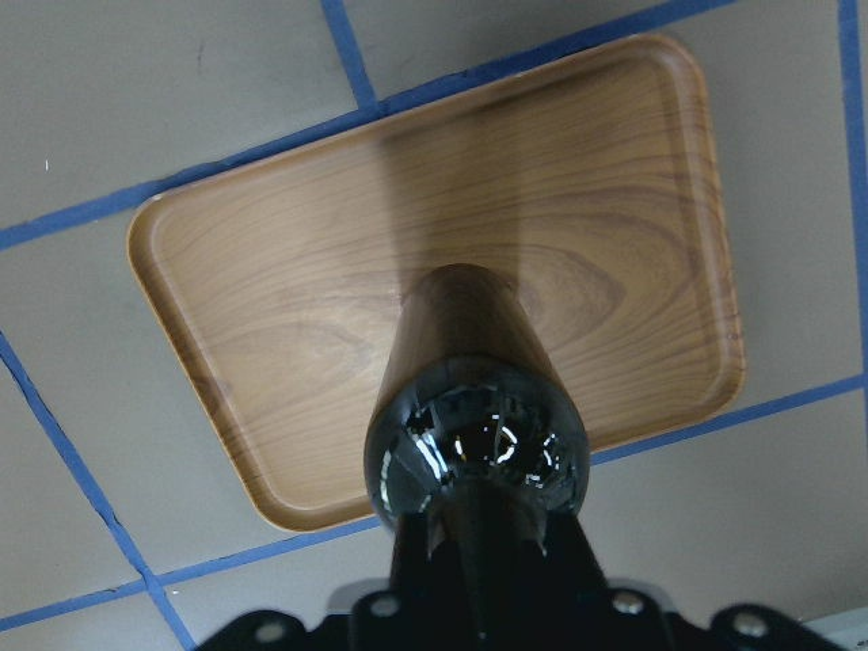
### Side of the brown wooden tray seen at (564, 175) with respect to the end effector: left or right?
Right

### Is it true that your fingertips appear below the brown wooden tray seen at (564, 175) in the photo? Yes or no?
Yes

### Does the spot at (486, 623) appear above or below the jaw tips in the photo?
Below

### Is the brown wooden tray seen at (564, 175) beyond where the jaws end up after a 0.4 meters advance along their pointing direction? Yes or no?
No

